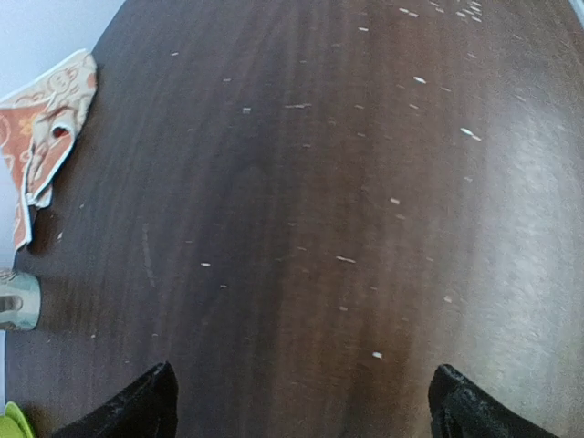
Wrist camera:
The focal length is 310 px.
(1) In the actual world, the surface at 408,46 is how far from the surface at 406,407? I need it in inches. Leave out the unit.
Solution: 9.5
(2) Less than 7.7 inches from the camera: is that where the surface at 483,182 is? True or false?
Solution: true
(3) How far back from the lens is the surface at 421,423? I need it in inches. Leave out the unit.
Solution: 5.3
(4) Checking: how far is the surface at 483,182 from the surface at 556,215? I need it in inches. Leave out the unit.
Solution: 2.0
